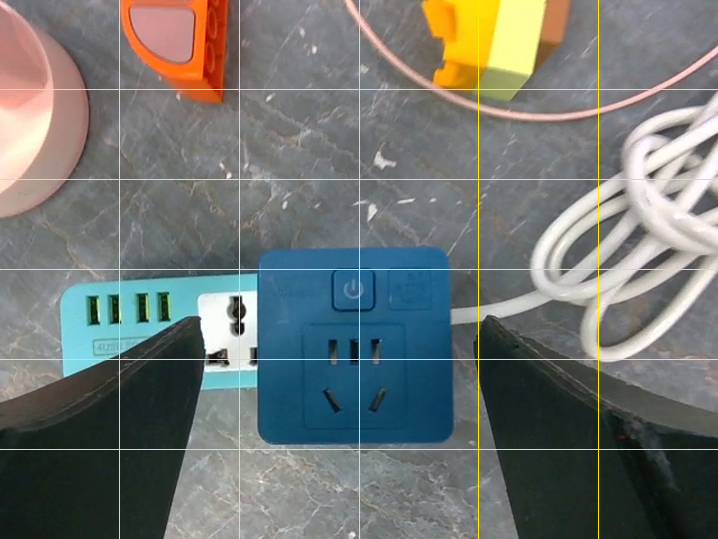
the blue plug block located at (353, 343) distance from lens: 14.6 cm
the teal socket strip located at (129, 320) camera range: 20.5 cm
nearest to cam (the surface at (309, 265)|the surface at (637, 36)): the surface at (309, 265)
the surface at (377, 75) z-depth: 23.8 cm
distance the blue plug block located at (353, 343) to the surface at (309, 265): 2.7 cm
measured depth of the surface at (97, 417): 8.4 cm
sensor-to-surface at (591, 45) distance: 23.9 cm
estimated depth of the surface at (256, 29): 23.8 cm
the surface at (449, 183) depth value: 23.7 cm
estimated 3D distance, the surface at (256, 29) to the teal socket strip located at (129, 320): 15.2 cm
